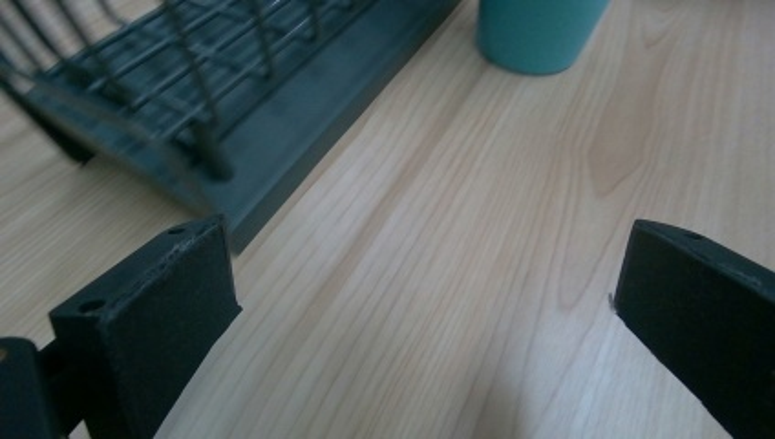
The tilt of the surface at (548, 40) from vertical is 3 degrees.
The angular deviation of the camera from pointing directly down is 34 degrees.
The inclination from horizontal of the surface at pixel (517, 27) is 89 degrees.
